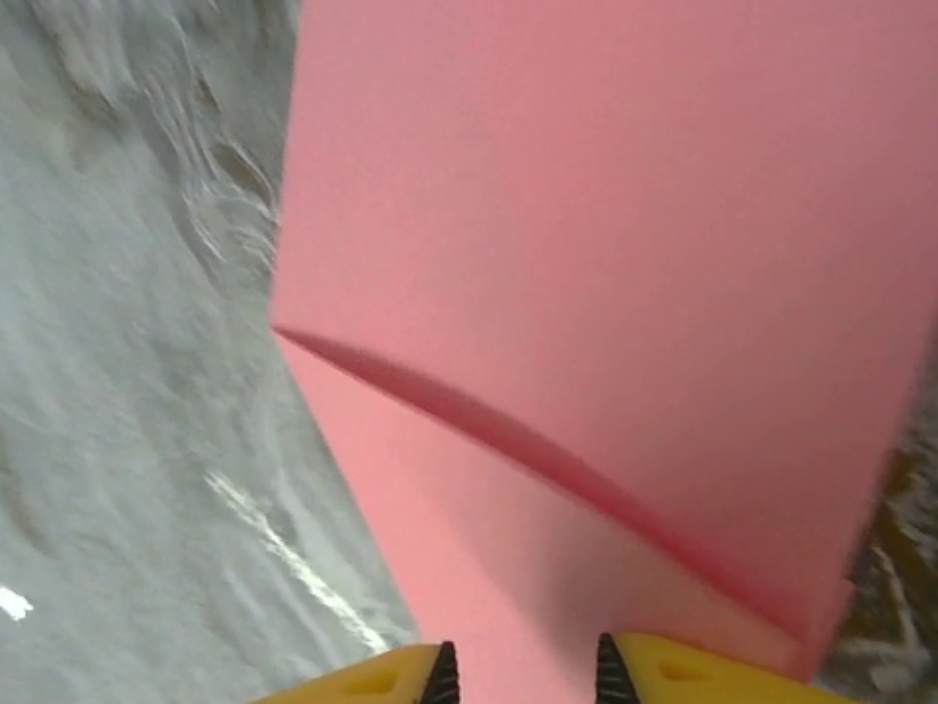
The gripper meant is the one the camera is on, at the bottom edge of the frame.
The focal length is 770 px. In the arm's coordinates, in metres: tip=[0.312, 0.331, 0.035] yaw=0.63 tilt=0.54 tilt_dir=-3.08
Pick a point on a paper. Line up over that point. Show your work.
Paper: at (673, 208)
Spot straight below the gripper: (575, 621)
Error right in the image: about 0.014 m
Error up in the image: about 0.055 m
Image right, in the arm's axes = (cos(yaw), sin(yaw)) = (cos(0.63), sin(0.63)) = (0.808, 0.589)
Image up, in the arm's axes = (-sin(yaw), cos(yaw)) = (-0.589, 0.808)
Move = error right * image right + error up * image up = 0.014 * (0.808, 0.589) + 0.055 * (-0.589, 0.808) = (-0.021, 0.053) m
Goal = tip + move = (0.312, 0.331) + (-0.021, 0.053) = (0.291, 0.384) m
Distance to move = sqrt((-0.021)^2 + 0.053^2) = 0.057 m
Lined up already (within 0.02 m)? 0.057 >= 0.02, so no
